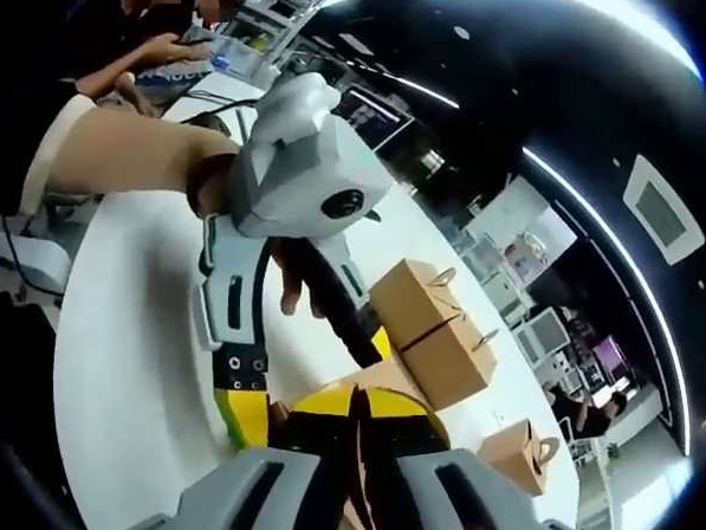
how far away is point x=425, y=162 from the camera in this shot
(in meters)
4.891
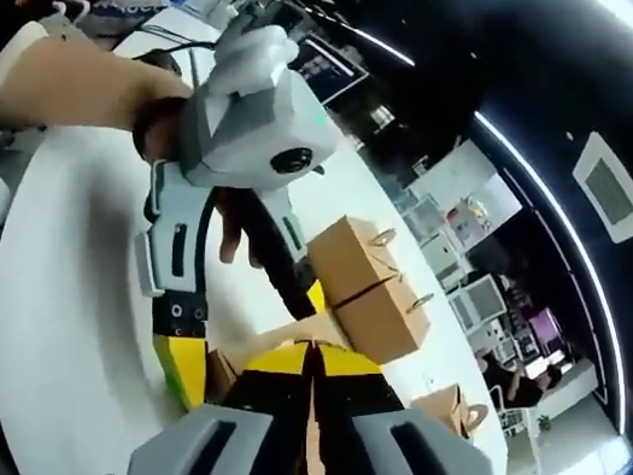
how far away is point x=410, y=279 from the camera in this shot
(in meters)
0.688
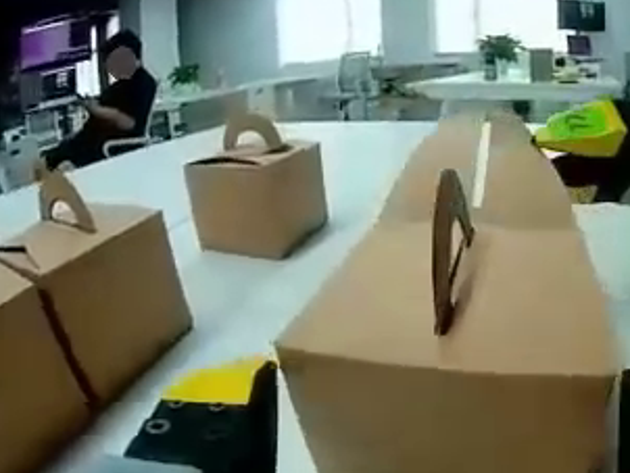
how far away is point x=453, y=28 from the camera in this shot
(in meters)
4.246
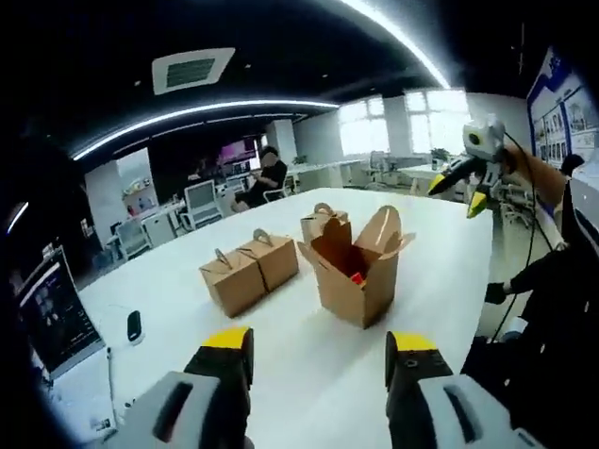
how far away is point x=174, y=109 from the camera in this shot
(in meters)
2.669
